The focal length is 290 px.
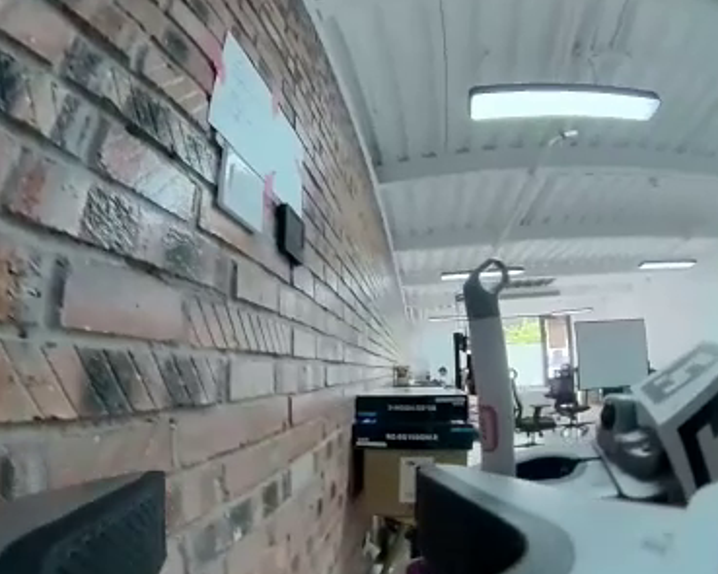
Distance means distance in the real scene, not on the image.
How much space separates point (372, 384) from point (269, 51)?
48.53 inches

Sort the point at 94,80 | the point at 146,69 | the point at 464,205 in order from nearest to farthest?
the point at 94,80 < the point at 146,69 < the point at 464,205

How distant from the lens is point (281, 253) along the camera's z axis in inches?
18.15

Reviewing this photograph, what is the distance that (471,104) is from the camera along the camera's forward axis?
145.2 centimetres

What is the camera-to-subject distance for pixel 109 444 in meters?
0.138

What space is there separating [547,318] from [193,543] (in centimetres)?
503.2

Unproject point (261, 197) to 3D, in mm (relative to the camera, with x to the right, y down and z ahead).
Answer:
(-135, -132, 402)

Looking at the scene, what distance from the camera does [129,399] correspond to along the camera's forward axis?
0.532ft

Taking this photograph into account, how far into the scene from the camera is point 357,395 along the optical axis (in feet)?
3.086

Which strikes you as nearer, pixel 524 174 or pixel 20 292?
pixel 20 292

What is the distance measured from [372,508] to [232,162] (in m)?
0.988

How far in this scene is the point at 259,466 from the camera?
0.327 metres

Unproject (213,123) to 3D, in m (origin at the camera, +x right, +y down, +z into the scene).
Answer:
(-0.164, -0.203, 0.307)

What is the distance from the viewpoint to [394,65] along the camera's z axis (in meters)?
1.598

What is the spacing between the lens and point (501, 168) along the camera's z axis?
227.6 cm

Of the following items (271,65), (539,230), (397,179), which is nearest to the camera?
(271,65)

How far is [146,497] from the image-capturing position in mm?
67

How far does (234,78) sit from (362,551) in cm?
147.3

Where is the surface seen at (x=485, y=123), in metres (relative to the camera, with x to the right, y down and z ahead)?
(0.955, -1.194, 2.067)

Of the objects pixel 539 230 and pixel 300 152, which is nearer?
pixel 300 152

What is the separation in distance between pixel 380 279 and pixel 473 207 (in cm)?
189.3

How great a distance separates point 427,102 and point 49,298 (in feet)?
7.417

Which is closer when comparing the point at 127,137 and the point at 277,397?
the point at 127,137
